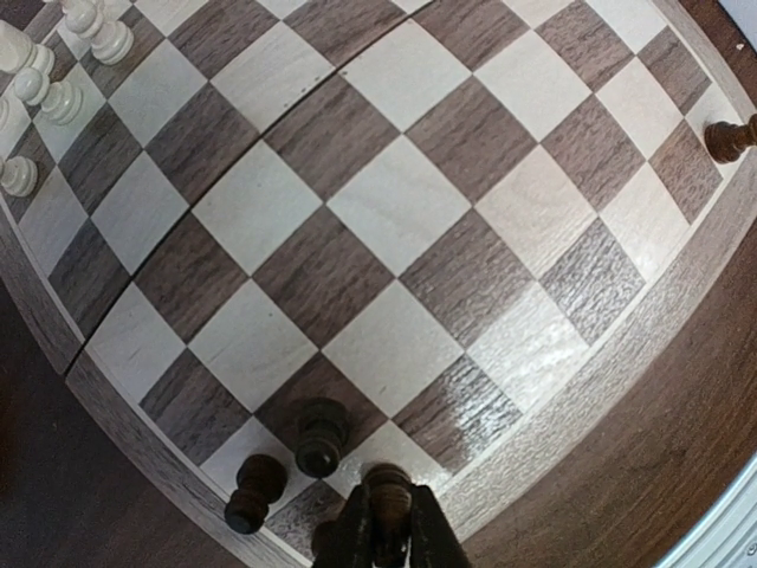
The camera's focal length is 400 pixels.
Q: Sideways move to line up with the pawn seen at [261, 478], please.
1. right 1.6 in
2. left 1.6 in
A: 2
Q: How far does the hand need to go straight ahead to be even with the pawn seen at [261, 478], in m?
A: 0.012 m
